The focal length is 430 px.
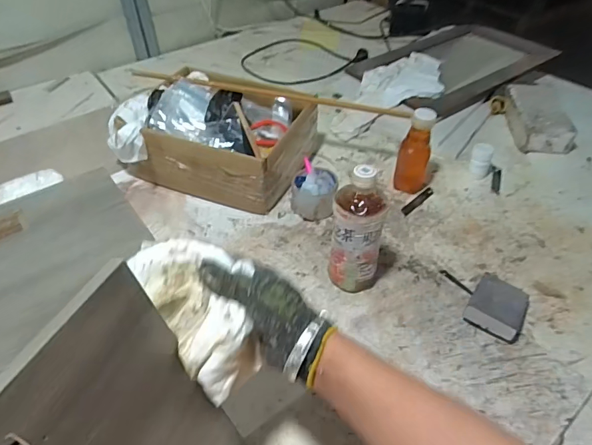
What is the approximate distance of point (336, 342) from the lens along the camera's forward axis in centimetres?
36.0

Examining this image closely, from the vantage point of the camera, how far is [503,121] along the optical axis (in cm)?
104.3

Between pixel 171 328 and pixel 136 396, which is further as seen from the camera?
pixel 171 328

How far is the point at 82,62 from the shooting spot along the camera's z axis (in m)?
1.23

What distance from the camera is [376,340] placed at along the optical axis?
1.953ft

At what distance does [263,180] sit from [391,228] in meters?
0.25

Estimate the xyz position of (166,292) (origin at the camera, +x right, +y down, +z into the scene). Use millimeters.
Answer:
(-117, 63, 388)

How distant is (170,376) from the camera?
36.8 cm

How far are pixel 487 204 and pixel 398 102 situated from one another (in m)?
0.34

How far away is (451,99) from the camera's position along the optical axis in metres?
1.03

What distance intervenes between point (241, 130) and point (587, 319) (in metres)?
0.62

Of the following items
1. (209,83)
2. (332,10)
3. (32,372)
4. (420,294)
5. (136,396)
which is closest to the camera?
(32,372)

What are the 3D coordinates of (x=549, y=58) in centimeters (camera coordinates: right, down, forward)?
(70.4, -45.6, 119.6)

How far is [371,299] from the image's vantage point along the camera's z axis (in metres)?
0.65

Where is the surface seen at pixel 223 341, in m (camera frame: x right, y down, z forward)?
(-0.062, 0.101, 0.368)

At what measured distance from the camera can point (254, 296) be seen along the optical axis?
0.38 metres

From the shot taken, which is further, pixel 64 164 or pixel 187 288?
pixel 64 164

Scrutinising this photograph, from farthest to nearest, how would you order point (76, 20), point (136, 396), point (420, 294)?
point (76, 20) > point (420, 294) > point (136, 396)

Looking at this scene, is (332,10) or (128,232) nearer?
(128,232)

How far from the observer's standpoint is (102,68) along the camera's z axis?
1.27 meters

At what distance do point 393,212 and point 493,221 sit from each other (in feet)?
0.59

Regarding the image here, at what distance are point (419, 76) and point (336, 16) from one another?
2.061ft

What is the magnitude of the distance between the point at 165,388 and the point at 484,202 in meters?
0.69
